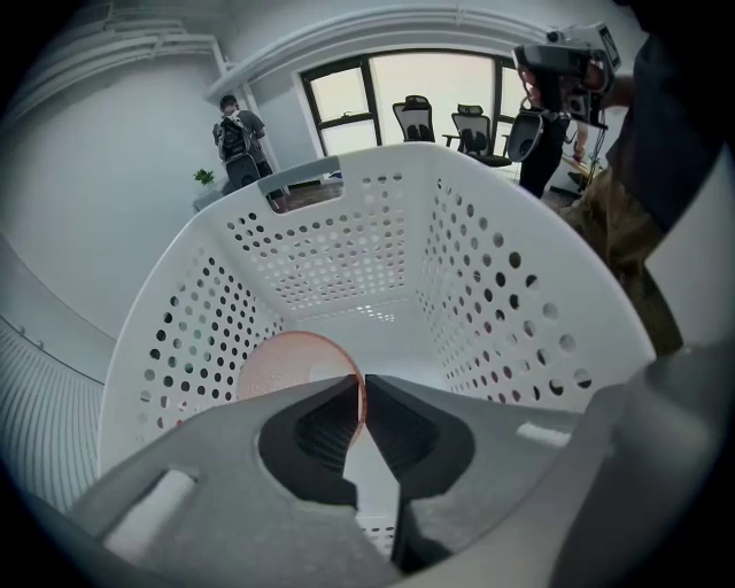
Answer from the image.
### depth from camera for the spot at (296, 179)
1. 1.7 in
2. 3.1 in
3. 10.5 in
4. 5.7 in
4

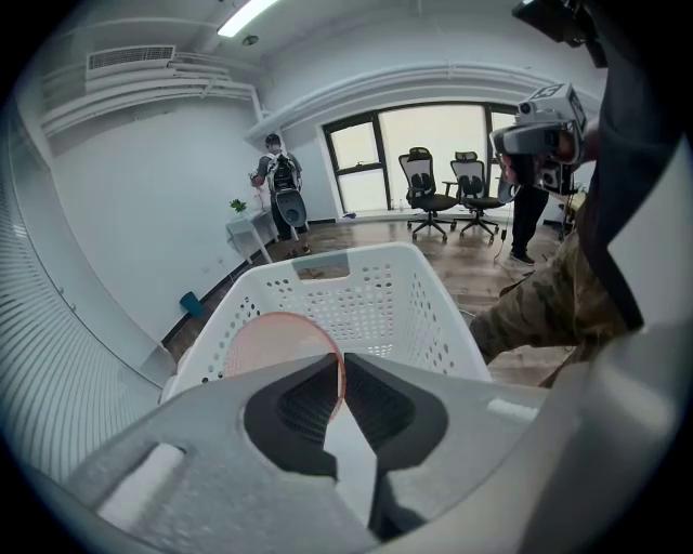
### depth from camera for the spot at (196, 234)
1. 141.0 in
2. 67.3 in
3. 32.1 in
2

